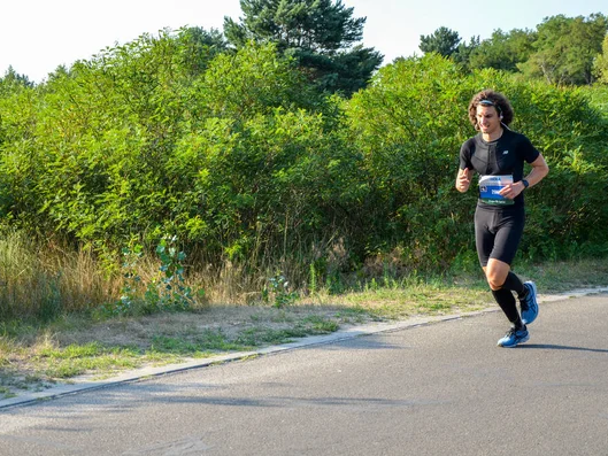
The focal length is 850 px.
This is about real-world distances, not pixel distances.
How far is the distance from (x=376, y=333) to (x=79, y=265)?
4.64 meters

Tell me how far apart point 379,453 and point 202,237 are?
7088 millimetres

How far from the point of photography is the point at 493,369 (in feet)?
21.6

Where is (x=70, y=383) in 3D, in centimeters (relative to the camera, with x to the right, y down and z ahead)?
(-166, 111, 604)

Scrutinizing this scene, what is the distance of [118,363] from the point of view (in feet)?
21.6

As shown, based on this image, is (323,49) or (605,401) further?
(323,49)

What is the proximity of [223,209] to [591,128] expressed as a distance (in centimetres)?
713

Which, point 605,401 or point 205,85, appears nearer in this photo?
point 605,401

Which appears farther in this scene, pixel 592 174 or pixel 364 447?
pixel 592 174

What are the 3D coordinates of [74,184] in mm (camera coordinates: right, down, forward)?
(-3186, -605, 11746)

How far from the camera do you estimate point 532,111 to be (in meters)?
13.6

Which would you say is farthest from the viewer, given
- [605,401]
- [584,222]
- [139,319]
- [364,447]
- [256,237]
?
[584,222]

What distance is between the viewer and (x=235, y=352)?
7098 millimetres

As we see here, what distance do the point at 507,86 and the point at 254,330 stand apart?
7.71 m

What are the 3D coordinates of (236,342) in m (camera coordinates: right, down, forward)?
(-0.59, 1.01, 7.43)

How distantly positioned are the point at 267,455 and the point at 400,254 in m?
9.22

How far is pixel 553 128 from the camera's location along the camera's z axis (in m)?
13.9

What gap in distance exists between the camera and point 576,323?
8517 millimetres

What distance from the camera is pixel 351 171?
1274cm

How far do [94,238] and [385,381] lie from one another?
6.46m

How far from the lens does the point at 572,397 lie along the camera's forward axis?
18.9 feet

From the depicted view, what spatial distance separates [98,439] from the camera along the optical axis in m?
4.83

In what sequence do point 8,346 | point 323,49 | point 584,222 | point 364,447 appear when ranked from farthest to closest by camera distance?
point 323,49
point 584,222
point 8,346
point 364,447
